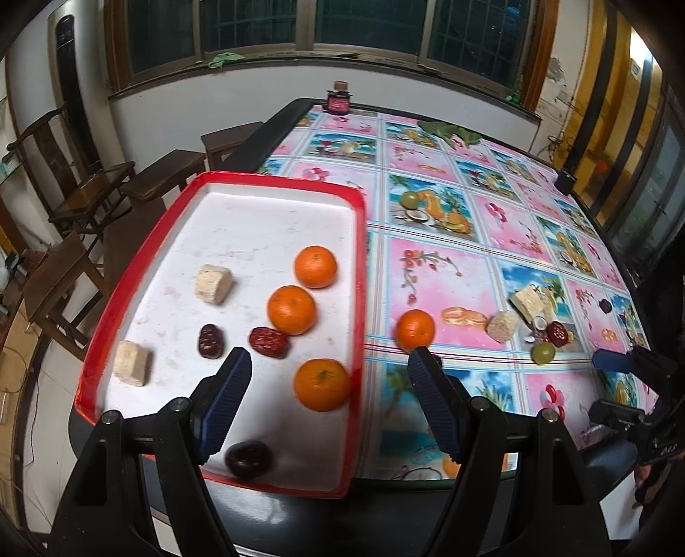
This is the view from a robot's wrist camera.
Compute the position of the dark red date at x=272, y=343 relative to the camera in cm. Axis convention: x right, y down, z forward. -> (-4.0, 4.4, 17.8)
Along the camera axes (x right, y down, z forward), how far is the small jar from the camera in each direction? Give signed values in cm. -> (2.3, -45.0, 54.4)
